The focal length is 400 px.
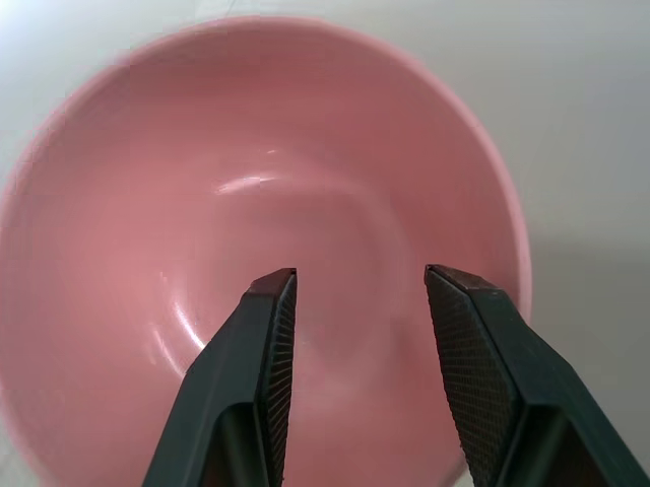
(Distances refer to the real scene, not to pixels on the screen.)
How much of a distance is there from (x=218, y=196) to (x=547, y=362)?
12.3 cm

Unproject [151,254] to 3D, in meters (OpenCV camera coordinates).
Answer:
(-0.065, 0.003, 0.149)

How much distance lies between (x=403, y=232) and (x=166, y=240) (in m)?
0.088

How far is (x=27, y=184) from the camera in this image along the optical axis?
11.9cm

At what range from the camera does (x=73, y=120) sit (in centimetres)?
11.5

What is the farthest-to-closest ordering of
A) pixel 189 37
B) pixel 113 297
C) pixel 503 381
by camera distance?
pixel 113 297 → pixel 189 37 → pixel 503 381

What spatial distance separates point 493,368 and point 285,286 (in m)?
0.043

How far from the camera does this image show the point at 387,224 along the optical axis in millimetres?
142

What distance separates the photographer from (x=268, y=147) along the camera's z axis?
5.69 inches

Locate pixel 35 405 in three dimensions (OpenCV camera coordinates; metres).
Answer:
(-0.080, 0.044, 0.110)

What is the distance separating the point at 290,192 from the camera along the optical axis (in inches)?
5.92

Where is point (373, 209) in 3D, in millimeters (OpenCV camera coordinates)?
(17, -13, 144)

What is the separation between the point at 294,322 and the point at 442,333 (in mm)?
33

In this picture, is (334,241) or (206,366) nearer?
(206,366)

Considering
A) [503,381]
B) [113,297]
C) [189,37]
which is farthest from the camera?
[113,297]

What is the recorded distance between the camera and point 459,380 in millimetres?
78

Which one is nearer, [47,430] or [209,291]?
[47,430]

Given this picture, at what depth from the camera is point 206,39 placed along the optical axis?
10.7 centimetres

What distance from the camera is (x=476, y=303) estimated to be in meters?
0.073

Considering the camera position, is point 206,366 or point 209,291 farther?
point 209,291

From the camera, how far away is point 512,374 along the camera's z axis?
60 mm
